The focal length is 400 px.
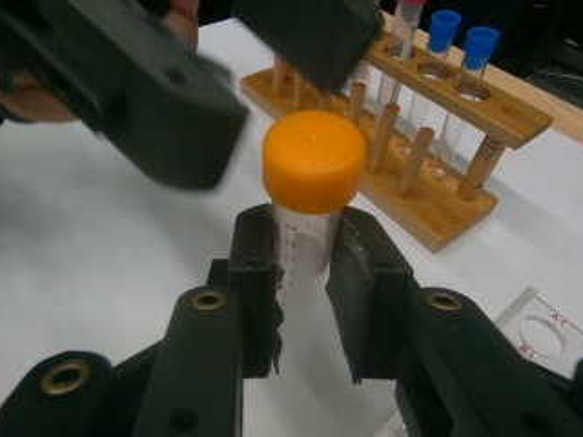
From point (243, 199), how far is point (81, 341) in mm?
144

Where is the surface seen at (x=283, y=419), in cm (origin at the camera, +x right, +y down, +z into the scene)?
(-0.4, 10.3, 20.1)

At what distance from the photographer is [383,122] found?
0.272m

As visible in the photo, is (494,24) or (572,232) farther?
(494,24)

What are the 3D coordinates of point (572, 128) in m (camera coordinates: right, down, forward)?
(0.289, -0.093, 0.427)

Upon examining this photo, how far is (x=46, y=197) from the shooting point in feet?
0.929

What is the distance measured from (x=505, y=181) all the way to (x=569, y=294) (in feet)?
0.341

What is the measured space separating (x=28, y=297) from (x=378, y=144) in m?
0.250

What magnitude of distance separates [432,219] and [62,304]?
9.68 inches

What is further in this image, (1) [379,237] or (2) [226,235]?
(2) [226,235]

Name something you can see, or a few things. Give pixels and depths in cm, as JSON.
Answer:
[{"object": "orange cap", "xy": [314, 162], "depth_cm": 6.7}]

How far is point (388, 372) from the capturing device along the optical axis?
0.274 feet

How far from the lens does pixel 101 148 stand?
0.323 metres

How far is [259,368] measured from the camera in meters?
0.081

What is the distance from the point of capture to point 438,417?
0.068m

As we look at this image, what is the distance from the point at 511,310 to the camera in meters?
0.170

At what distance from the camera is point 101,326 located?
224mm

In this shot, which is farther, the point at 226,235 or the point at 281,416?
the point at 226,235
